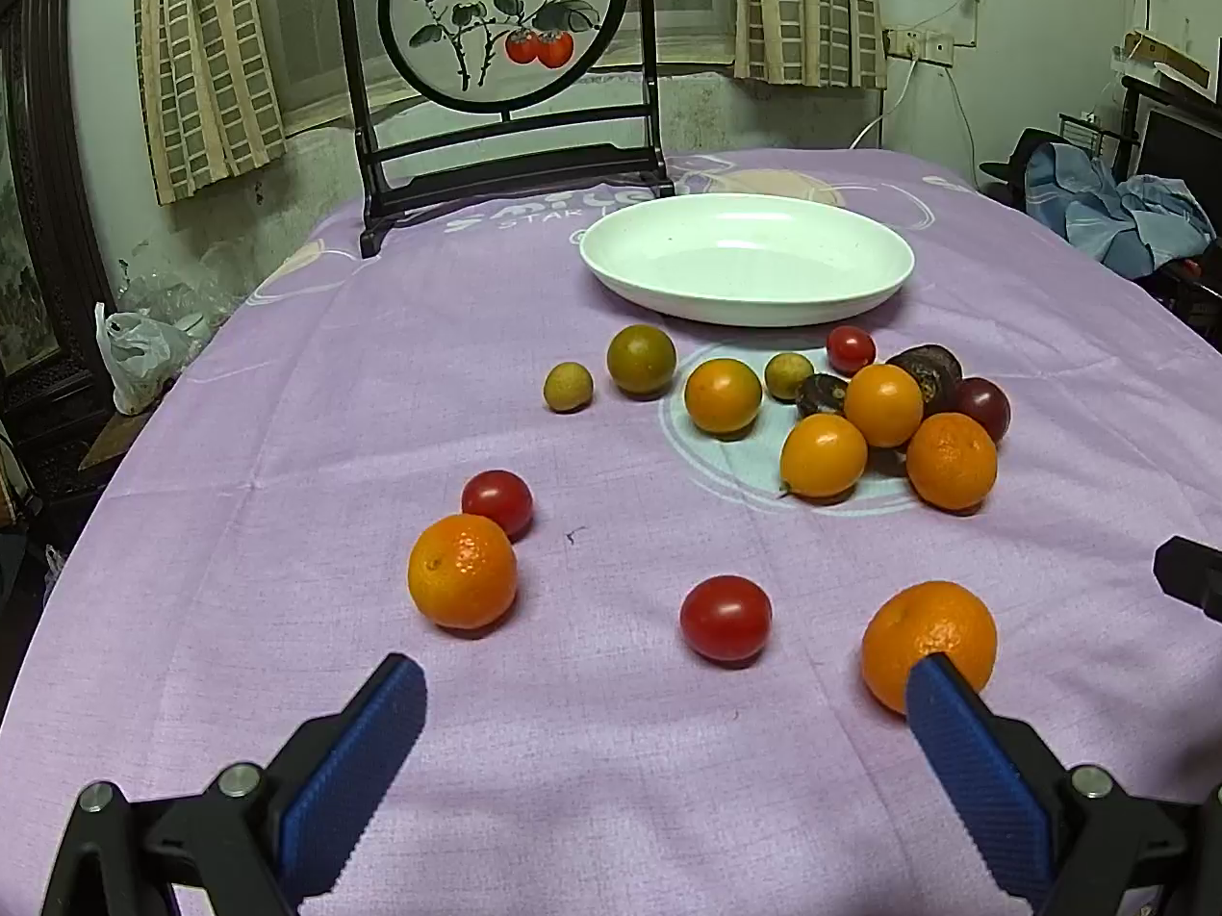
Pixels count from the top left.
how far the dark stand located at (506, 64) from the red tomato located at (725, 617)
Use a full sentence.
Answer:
The distance from the dark stand located at (506, 64) to the red tomato located at (725, 617) is 63.8 centimetres.
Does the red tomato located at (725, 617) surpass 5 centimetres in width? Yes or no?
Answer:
No
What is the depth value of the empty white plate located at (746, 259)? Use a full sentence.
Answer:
The estimated depth of the empty white plate located at (746, 259) from the camera is 45.7 centimetres.
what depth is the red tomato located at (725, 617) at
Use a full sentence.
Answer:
Seen from the camera, the red tomato located at (725, 617) lies at a depth of 18.7 centimetres.
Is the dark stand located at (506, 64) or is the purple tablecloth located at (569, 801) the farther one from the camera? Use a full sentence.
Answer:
Depth comparison of the dark stand located at (506, 64) and the purple tablecloth located at (569, 801): the farther is the dark stand.
